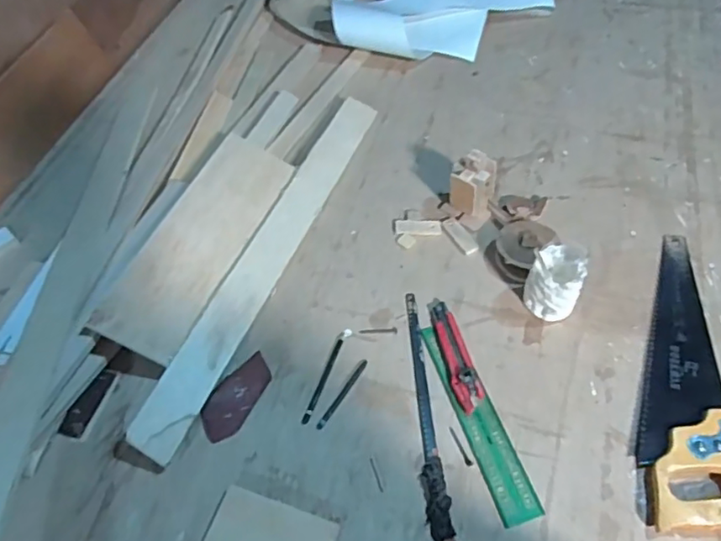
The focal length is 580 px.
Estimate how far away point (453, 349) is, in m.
0.72
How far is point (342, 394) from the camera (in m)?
0.71
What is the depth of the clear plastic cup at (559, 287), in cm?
73.7
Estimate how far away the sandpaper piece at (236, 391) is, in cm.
70.0
